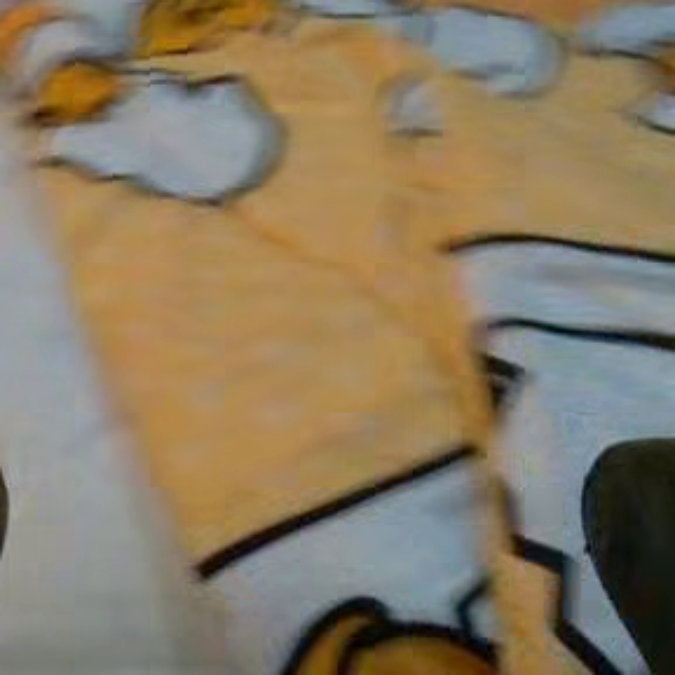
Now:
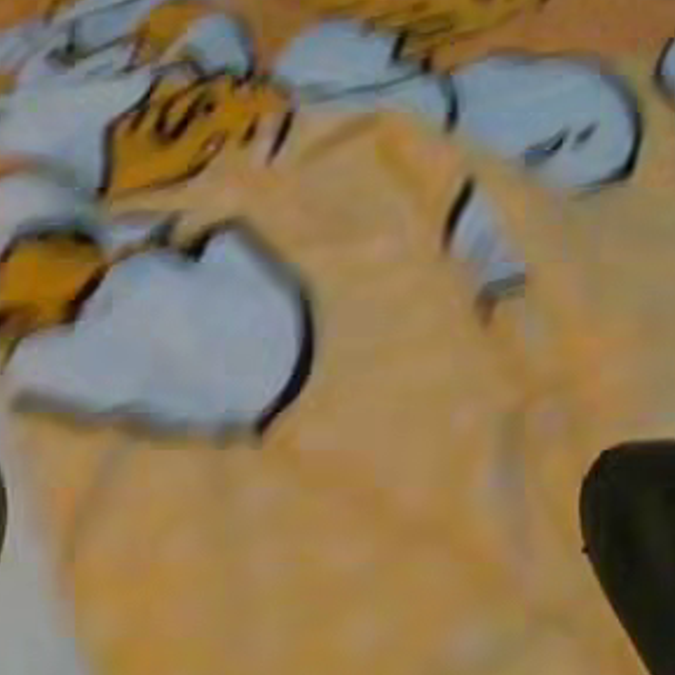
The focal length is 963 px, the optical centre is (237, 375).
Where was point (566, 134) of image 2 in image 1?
[498, 61]
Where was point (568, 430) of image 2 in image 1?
[437, 211]
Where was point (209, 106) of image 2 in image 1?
[232, 5]
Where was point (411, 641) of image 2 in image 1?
[303, 315]
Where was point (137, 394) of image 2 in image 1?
[138, 169]
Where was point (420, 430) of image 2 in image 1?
[339, 208]
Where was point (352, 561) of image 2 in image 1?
[274, 274]
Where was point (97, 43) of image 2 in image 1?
out of view
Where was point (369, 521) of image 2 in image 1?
[290, 254]
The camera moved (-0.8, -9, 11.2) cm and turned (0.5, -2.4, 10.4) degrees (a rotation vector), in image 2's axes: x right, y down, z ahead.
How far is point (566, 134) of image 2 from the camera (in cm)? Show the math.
Same point in image 1: (498, 61)
Lens distortion: small
Without the rotation = (498, 61) rotated by (-0.5, 2.4, -10.4) degrees = (480, 21)
Parallax in y = 21 − 134 = -113 px
Pixels from centre = 21 − 375 = -354 px
Depth = (focal length × move down − pixels from centre × move ahead) / parallax = (963 × (-9) − (-354) × 11.2) / (-113) = (-8667 − (-3964.8)) / (-113) = -4702.2 / (-113) = 41.6 cm
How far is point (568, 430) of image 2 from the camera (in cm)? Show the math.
Same point in image 1: (437, 211)
Lens distortion: small
Without the rotation = (437, 211) rotated by (-0.5, 2.4, -10.4) degrees = (446, 181)
Parallax in y = 181 − 430 = -249 px
Pixels from centre = 181 − 375 = -194 px
Depth = (focal length × move down − pixels from centre × move ahead) / parallax = (963 × (-9) − (-194) × 11.2) / (-249) = (-8667 − (-2172.8)) / (-249) = -6494.2 / (-249) = 26.1 cm
